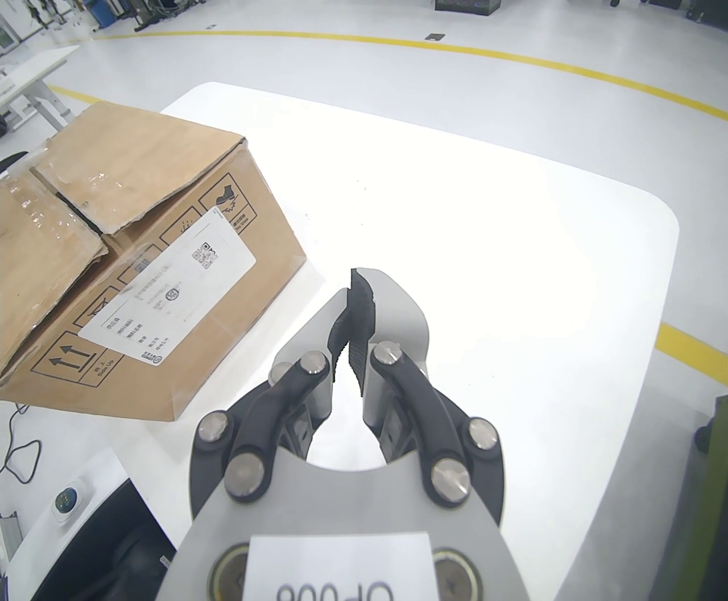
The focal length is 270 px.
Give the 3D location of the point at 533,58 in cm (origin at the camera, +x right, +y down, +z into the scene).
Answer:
(112.3, -144.2, 152.3)

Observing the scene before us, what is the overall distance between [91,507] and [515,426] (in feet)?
2.58

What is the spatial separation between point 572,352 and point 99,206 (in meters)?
0.43

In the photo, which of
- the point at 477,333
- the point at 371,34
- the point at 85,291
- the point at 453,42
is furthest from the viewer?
the point at 371,34

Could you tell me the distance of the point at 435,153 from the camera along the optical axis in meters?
0.40

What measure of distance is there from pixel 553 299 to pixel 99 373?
40.9cm

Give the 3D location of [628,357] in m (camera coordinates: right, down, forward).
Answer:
(0.260, 0.059, 0.236)

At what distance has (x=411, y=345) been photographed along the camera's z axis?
100mm

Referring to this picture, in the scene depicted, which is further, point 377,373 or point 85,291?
point 85,291

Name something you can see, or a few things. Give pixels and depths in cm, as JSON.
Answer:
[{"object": "box", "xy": [126, 240], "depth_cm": 18.6}]

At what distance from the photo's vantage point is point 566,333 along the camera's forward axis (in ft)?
0.84

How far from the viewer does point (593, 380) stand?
0.766 feet

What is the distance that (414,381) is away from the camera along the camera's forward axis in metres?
0.08

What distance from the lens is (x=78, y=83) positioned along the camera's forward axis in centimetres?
293.9

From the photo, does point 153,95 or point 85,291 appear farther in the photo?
point 153,95

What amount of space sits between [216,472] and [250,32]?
3.69 metres

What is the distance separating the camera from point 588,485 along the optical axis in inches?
7.92

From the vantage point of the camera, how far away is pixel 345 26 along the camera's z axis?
2159 millimetres
